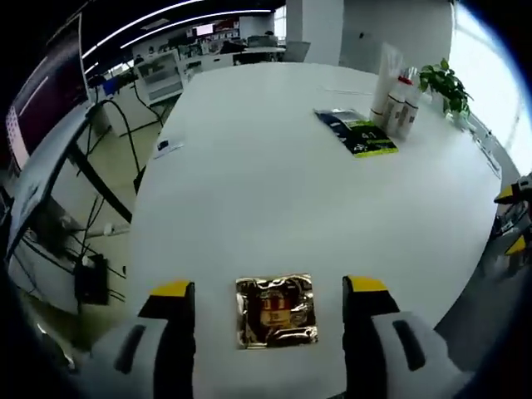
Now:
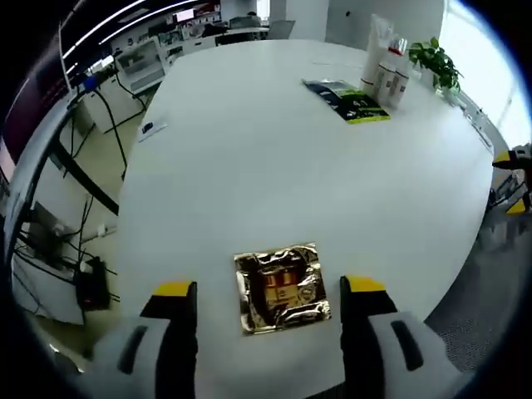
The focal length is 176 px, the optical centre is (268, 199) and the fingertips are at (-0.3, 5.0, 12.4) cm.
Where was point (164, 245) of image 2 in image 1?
[171, 261]
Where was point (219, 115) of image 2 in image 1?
[232, 141]
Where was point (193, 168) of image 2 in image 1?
[205, 192]
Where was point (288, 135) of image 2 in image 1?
[296, 167]
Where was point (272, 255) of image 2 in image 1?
[271, 282]
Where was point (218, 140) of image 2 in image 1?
[230, 166]
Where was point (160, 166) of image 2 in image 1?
[173, 186]
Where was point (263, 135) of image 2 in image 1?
[272, 165]
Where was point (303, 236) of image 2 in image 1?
[300, 266]
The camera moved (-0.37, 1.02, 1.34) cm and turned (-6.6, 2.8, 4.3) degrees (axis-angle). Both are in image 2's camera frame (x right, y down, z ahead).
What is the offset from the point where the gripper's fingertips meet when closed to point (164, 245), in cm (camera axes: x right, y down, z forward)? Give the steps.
In image 1: (171, 261)
Lens distortion: too large to triangulate
Depth ≈ 13.4 cm
Right of the camera ≈ -9.4 cm
Down from the camera ≈ 4.1 cm
Offset = (right, down, depth) - fingertips = (-9.4, 4.1, 13.4) - (-0.3, 5.0, 12.4) = (-9.1, -0.9, 1.0) cm
Is that point where the fingertips would close? no
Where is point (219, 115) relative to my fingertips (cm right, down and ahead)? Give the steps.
In image 1: (232, 141)
Lens distortion: too large to triangulate
Depth ≈ 22.8 cm
Right of the camera ≈ -7.3 cm
Down from the camera ≈ -12.2 cm
Offset = (right, down, depth) - fingertips = (-7.3, -12.2, 22.8) - (-0.3, 5.0, 12.4) = (-7.0, -17.2, 10.4) cm
Is that point where the fingertips would close? no
